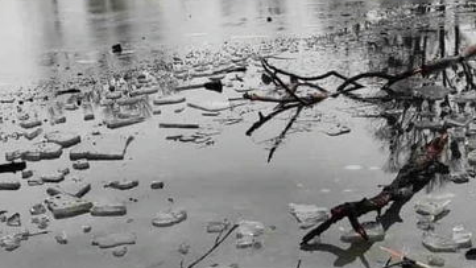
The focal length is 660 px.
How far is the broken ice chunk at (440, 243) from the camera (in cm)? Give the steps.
Opposite edges: (422, 237), (458, 249)
True size ≈ 14.7 cm
Size in pixels = √((458 − 422)² + (249 − 237)²) = 38 px
Distance from the camera = focal length × true size / size in pixels = 660 × 14.7 / 38 = 255.3 cm
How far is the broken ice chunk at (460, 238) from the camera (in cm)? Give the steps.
Opposite edges: (461, 225), (461, 248)
True size ≈ 9.1 cm
Size in pixels = 248 − 225 = 23 px
Distance from the camera = focal length × true size / size in pixels = 660 × 9.1 / 23 = 261.1 cm
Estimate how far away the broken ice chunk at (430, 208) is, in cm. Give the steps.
Opposite edges: (414, 206), (450, 205)
True size ≈ 15.6 cm
Size in pixels = √((450 − 414)² + (206 − 205)²) = 36 px
Distance from the camera = focal length × true size / size in pixels = 660 × 15.6 / 36 = 286.0 cm
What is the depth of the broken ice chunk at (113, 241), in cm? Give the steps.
Opposite edges: (91, 243), (135, 236)
True size ≈ 19.1 cm
Size in pixels = √((135 − 91)² + (243 − 236)²) = 45 px
Distance from the camera = focal length × true size / size in pixels = 660 × 19.1 / 45 = 280.1 cm
